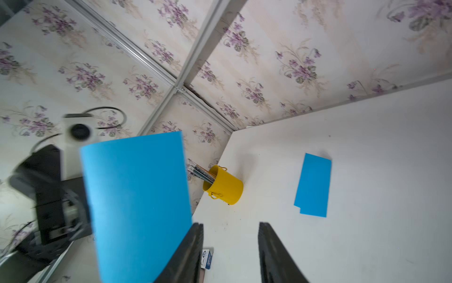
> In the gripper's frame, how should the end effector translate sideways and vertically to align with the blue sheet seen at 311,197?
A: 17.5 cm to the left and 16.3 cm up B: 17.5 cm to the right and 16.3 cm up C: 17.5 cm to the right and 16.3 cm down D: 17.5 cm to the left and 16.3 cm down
C
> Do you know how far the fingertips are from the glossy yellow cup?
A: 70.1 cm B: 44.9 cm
B
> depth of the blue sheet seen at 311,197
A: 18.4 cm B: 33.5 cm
B
